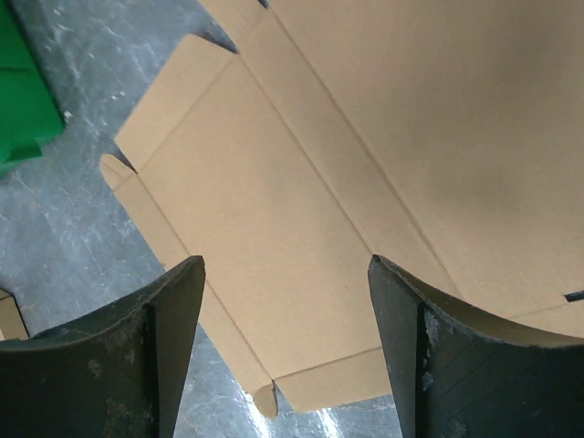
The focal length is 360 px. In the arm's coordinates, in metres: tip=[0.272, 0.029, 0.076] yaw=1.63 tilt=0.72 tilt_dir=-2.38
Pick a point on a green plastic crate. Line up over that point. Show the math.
Green plastic crate: at (31, 122)
Going straight down, the gripper lands at: (341, 216)
Gap right in the image ≈ -0.246 m
Gap up in the image ≈ 0.046 m
Image right, in the arm's axes = (cos(yaw), sin(yaw)) = (cos(1.63), sin(1.63)) = (-0.059, 0.998)
Image up, in the arm's axes = (-sin(yaw), cos(yaw)) = (-0.998, -0.059)
Move = gap right × image right + gap up × image up = -0.246 × (-0.059, 0.998) + 0.046 × (-0.998, -0.059) = (-0.031, -0.248) m
Target = tip + move = (0.272, 0.029) + (-0.031, -0.248) = (0.241, -0.219) m
Distance to move = √((-0.031)² + (-0.248)²) = 0.250 m
Lined up before moving (within 0.02 m)? 0.250 ≥ 0.02, so no
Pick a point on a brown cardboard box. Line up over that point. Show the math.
Brown cardboard box: at (408, 131)
Going straight down, the gripper lands at: (341, 216)
Gap right in the image ≈ 0.032 m
Gap up in the image ≈ 0.048 m
Image right, in the arm's axes = (cos(yaw), sin(yaw)) = (cos(1.63), sin(1.63)) = (-0.059, 0.998)
Image up, in the arm's axes = (-sin(yaw), cos(yaw)) = (-0.998, -0.059)
Move = gap right × image right + gap up × image up = 0.032 × (-0.059, 0.998) + 0.048 × (-0.998, -0.059) = (-0.050, 0.029) m
Target = tip + move = (0.272, 0.029) + (-0.050, 0.029) = (0.222, 0.058) m
Distance to move = √((-0.050)² + 0.029²) = 0.058 m
Lined up before moving (within 0.02 m)? 0.058 ≥ 0.02, so no
